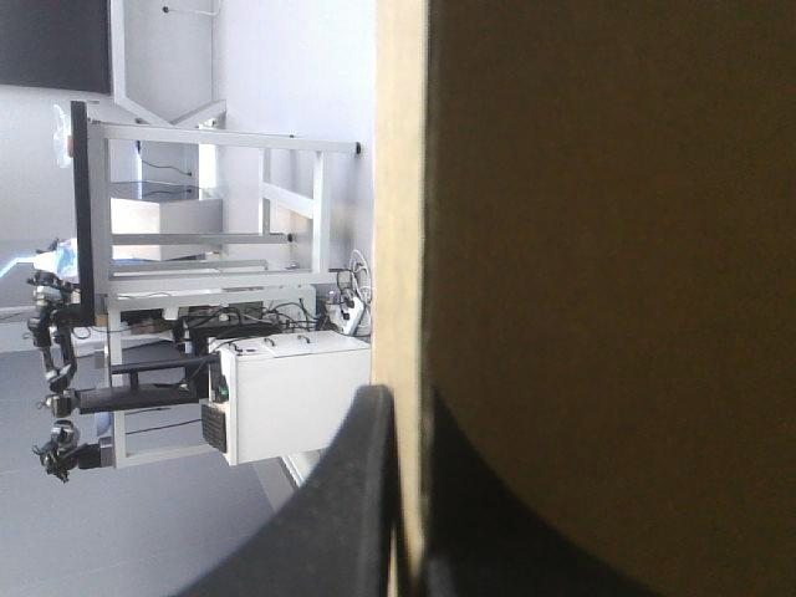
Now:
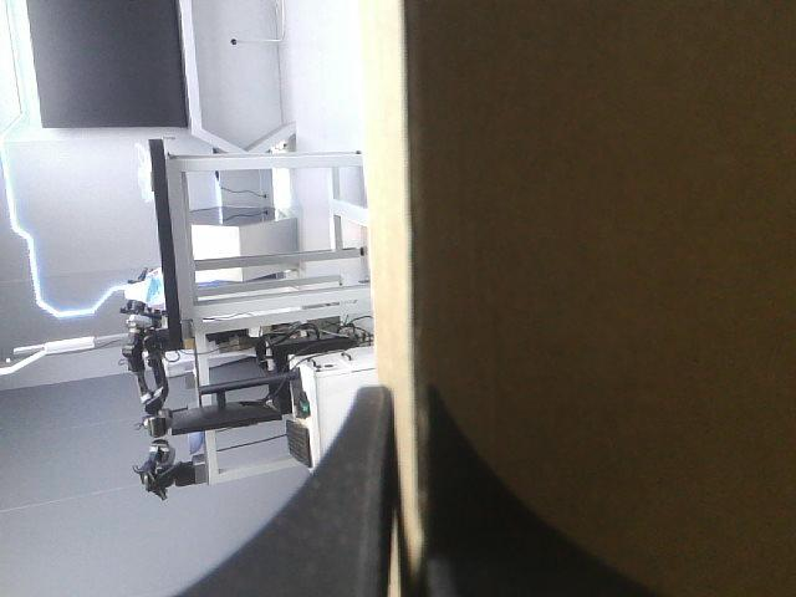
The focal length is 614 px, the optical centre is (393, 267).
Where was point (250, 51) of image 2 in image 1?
[182, 22]
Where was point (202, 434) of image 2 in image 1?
[110, 416]
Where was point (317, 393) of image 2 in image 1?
[237, 378]
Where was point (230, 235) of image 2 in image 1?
[149, 212]
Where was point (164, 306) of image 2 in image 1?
[77, 279]
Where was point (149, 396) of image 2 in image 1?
[55, 373]
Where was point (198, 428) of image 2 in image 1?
[107, 409]
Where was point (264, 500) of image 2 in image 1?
[172, 486]
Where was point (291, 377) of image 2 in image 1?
[210, 360]
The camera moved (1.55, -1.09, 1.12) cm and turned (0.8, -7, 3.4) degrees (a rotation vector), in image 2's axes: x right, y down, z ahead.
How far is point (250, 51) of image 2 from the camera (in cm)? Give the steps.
Match in image 1: (182, 22)
Lens distortion: small
Without the rotation = (182, 22) rotated by (-0.8, 7, -3.4) degrees = (251, 50)
Disparity in x = 251 - 250 = 1 px, too small to triangulate
Estimated depth ~ 561.3 cm
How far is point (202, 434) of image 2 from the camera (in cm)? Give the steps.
Match in image 1: (110, 416)
Lens distortion: small
Without the rotation = (110, 416) rotated by (-0.8, 7, -3.4) degrees = (205, 432)
Disparity in x = 205 - 202 = 3 px, too small to triangulate
Estimated depth ~ 293.2 cm
